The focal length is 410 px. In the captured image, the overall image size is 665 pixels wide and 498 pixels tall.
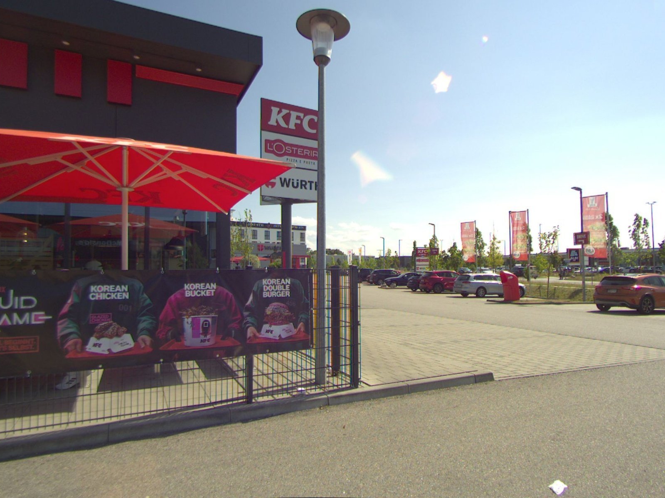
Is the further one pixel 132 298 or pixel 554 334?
pixel 554 334

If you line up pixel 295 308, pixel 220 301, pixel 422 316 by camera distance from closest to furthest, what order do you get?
pixel 220 301 → pixel 295 308 → pixel 422 316

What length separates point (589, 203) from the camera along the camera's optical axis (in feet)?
91.4

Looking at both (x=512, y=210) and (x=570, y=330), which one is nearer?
(x=570, y=330)

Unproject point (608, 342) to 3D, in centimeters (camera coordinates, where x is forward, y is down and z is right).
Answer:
(805, 174, 530)

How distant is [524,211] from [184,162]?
33.6 m

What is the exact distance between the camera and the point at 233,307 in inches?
154

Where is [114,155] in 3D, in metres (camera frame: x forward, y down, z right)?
(6.43, -1.45, -3.49)

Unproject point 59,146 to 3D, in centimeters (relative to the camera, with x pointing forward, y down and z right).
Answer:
(559, -138, -382)

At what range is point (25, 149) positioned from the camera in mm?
5397

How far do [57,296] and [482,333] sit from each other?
8001 mm

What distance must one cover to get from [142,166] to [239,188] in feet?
5.49

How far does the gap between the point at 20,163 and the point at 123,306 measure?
391 centimetres

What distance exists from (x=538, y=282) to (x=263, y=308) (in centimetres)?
3818

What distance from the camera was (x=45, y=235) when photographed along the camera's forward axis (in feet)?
38.5

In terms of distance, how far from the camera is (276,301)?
4.05m

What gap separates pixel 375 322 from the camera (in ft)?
34.6

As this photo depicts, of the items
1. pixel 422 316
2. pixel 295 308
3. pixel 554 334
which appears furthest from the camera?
pixel 422 316

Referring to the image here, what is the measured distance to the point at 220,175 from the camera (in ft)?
21.9

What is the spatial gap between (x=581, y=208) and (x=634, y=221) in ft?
14.6

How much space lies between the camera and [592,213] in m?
27.7

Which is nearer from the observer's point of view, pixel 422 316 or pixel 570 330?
pixel 570 330

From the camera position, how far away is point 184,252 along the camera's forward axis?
38622mm
